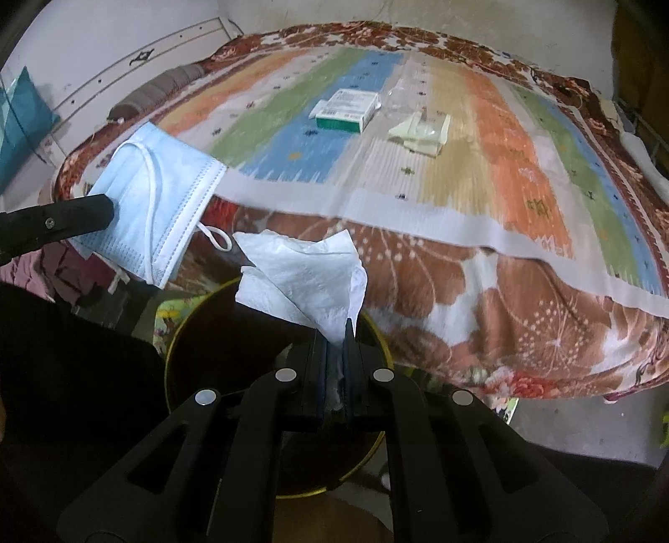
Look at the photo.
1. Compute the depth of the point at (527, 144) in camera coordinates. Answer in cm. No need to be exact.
The camera is 33 cm from the point at (527, 144).
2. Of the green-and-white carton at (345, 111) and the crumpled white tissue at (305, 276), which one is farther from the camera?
The more distant is the green-and-white carton.
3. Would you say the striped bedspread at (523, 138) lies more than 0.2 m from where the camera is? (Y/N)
Y
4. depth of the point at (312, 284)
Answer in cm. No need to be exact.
Close to 12 cm.
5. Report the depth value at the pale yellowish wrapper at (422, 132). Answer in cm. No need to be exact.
28 cm from the camera.
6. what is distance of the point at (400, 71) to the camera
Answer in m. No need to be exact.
I'd say 0.51 m.
